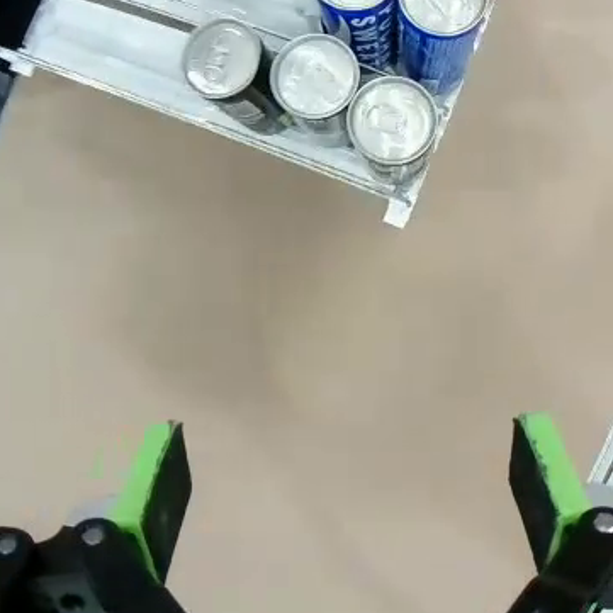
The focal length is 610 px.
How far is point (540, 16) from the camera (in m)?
0.462
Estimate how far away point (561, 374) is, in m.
0.460
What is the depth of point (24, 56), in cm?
47.0
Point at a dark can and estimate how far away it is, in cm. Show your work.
Location: (224, 60)
Opposite edges: (193, 89), (269, 70)
Apparent span = sqrt((269 - 193)^2 + (89 - 70)^2) = 78 px
Actual span: about 4.8 cm
Depth = focal length * actual span / apparent span = 610 * 4.8 / 78 = 37.5 cm
